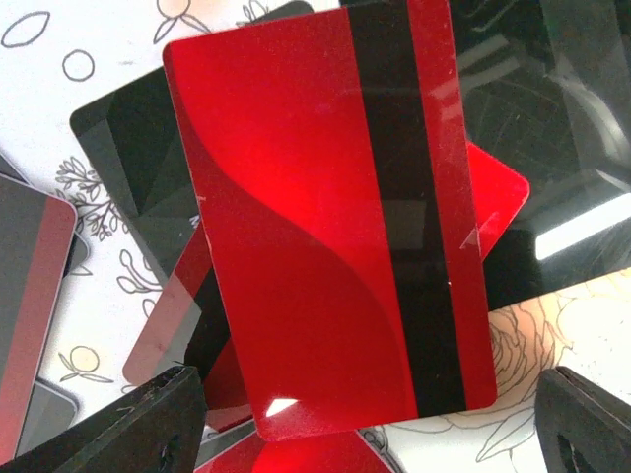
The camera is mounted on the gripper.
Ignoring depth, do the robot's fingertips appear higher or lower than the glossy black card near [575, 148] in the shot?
lower

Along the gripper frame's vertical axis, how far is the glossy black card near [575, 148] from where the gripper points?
up 5.2 centimeters

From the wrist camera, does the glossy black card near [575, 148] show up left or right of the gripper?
right

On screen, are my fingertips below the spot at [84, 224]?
yes

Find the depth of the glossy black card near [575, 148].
8.4 centimeters

